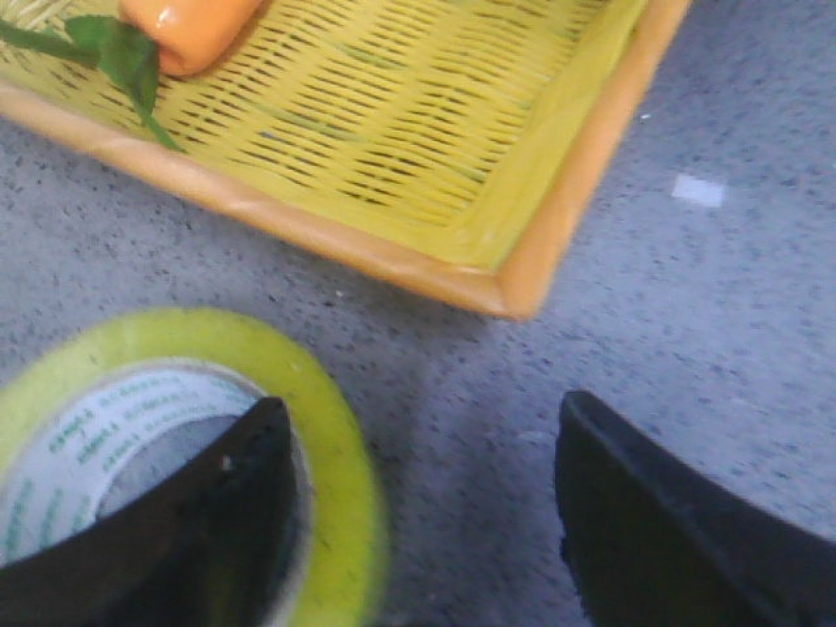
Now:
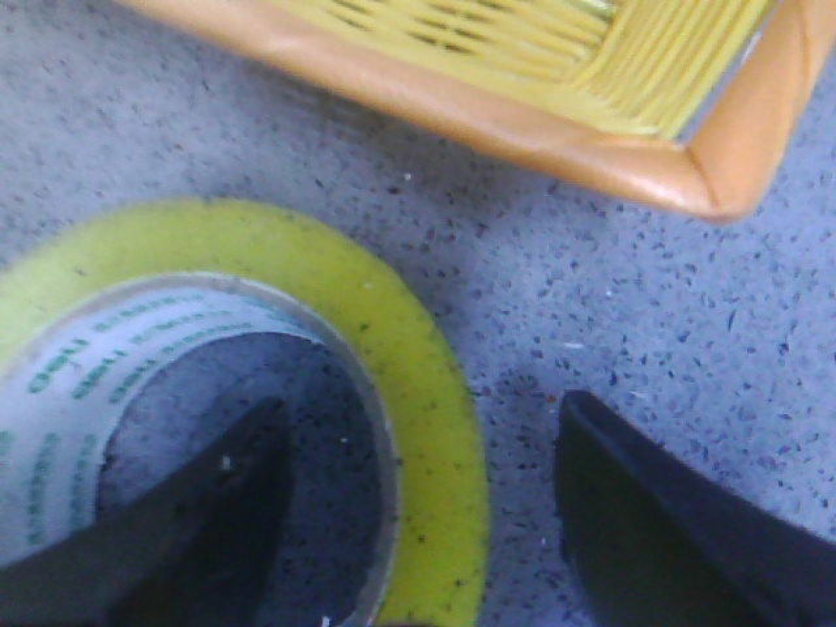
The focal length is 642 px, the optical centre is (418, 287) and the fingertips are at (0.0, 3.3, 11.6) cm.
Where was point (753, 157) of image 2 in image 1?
[529, 278]
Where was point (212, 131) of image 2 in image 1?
[192, 260]
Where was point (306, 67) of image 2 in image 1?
[256, 221]
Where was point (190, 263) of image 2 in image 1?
[171, 351]
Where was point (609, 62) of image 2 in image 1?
[475, 214]
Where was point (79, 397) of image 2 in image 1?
[81, 461]
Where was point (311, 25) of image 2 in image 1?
[262, 193]
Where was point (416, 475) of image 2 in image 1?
[327, 503]
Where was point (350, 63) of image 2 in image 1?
[285, 216]
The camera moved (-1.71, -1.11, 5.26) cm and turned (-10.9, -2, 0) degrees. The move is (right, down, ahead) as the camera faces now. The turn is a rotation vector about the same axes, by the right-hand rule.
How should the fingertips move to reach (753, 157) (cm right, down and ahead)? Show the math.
Same point in image 1: (529, 278)
Lens distortion: small
With the camera's turn undone = (529, 278) rotated by (10.9, 2, 0) degrees = (555, 154)
Disparity in x = 555 − 753 = -198 px
Pixels from centre = 555 − 418 = 137 px
Depth = (focal length × move right − pixels from centre × move ahead) ÷ disparity = (642 × (-1.71) − 137 × 5.26) ÷ (-198) = (-1097.82 − 720.62) ÷ (-198) = -1818.44 ÷ (-198) = 9.2 cm
Right of the camera = (x − centre x) × depth ÷ focal length = (753 − 418) × 9.2 ÷ 642 = 4.8 cm
Down from the camera = (y − centre y) × depth ÷ focal length = (157 − 287) × 9.2 ÷ 642 = -1.9 cm
Offset = (right, down, depth) − fingertips = (4.8, -1.9, 9.2) − (0.0, 3.3, 11.6) = (4.8, -5.2, -2.4) cm
Is that point where the fingertips would close? no
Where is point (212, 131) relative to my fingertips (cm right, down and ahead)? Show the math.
Same point in image 1: (192, 260)
Lens distortion: small
With the camera's turn undone = (192, 260) rotated by (10.9, 2, 0) degrees = (211, 136)
Disparity in y = 136 − 131 = 5 px, too small to triangulate
Depth by eye ≈ 17.7 cm
Right of the camera = (x − centre x) × depth ÷ focal length = (212 − 418) × 17.7 ÷ 642 = -5.7 cm
Down from the camera = (y − centre y) × depth ÷ focal length = (131 − 287) × 17.7 ÷ 642 = -4.3 cm
Offset = (right, down, depth) − fingertips = (-5.7, -4.3, 17.7) − (0.0, 3.3, 11.6) = (-5.7, -7.6, 6.1) cm
Is that point where the fingertips would close? no
